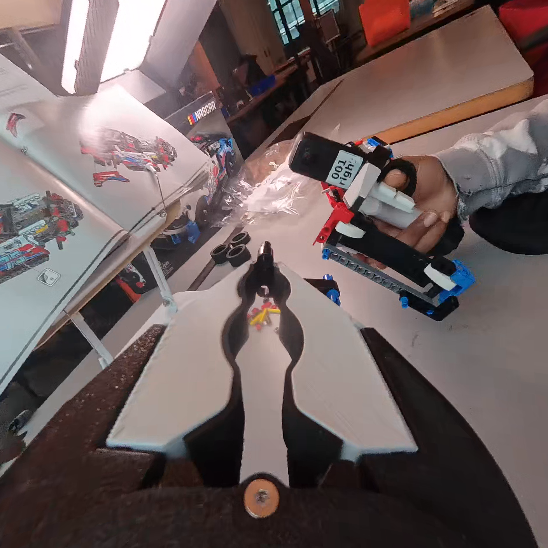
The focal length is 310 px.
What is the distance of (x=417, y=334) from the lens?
1.007ft

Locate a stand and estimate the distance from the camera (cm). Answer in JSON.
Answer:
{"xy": [91, 340], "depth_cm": 40.6}

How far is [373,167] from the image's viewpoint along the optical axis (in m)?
0.277

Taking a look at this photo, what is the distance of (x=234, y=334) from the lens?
0.096 metres

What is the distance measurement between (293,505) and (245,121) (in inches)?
154.32

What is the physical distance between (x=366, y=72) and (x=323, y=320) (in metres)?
1.665

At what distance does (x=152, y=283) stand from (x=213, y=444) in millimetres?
666

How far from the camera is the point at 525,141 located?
0.331m

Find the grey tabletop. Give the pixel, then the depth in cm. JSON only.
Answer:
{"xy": [498, 388], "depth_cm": 23.8}

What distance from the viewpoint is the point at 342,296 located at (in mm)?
399

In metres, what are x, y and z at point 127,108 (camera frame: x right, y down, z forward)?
(-0.241, -0.269, 0.529)

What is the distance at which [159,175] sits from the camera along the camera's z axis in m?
0.496

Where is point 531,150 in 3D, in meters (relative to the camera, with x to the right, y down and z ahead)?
(0.256, -0.121, 0.330)

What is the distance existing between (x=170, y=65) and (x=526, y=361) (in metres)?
0.808

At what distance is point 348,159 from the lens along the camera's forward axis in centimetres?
37.4

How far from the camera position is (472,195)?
348mm
